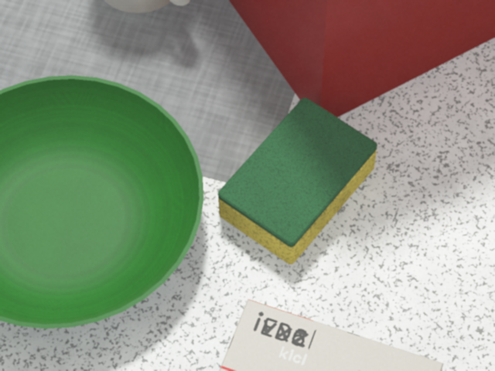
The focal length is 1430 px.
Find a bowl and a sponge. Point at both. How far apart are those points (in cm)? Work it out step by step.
Bowl: at (90, 199), depth: about 99.0 cm
Sponge: at (297, 180), depth: about 96.3 cm
Difference in the image plane: about 14.3 cm
Depth difference = 99.0 - 96.3 = 2.7 cm
Distance = sqrt(difference in the image plane^2 + depth difference^2) = sqrt(14.3^2 + 2.7^2) = 14.6 cm
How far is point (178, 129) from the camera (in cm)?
97.6
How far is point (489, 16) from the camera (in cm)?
102.6
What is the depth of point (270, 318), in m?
0.881
